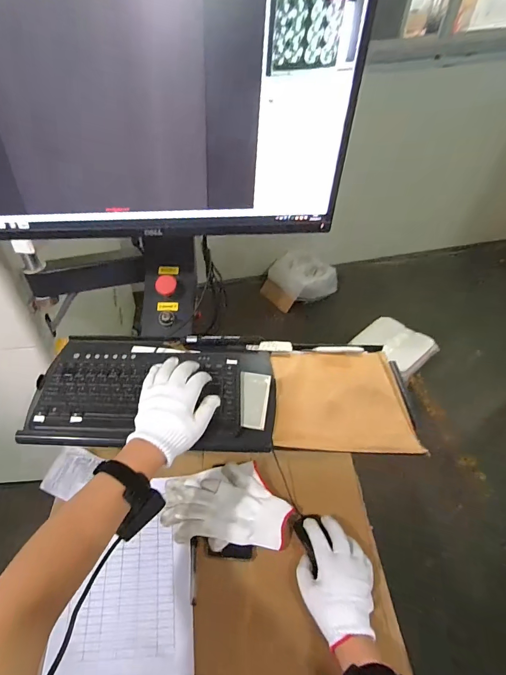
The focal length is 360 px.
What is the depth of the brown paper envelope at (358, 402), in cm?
57.2
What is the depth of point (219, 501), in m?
0.607
